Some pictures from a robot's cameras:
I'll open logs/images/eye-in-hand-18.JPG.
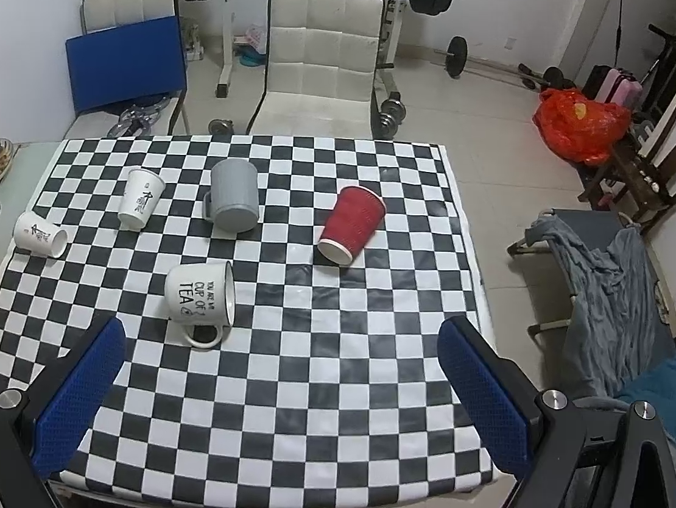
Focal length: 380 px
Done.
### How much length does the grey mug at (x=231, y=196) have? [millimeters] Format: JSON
{"result_mm": 133}

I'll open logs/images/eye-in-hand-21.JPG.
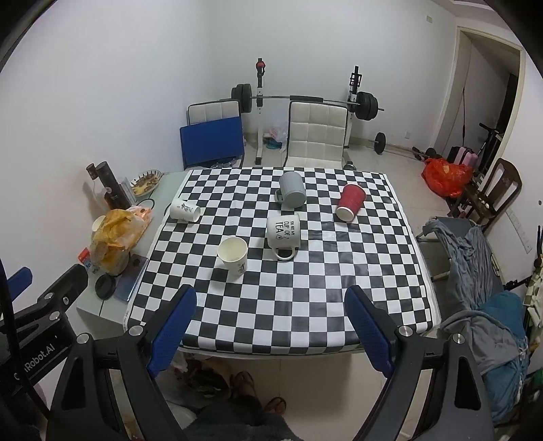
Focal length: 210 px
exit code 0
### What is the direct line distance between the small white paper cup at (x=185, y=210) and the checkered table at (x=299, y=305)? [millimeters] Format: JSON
{"result_mm": 461}

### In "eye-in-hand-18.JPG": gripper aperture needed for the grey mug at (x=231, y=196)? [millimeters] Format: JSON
{"result_mm": 82}

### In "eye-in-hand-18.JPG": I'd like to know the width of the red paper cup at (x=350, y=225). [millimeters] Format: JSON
{"result_mm": 80}

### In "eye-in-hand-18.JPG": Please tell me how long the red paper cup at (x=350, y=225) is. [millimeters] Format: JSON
{"result_mm": 135}

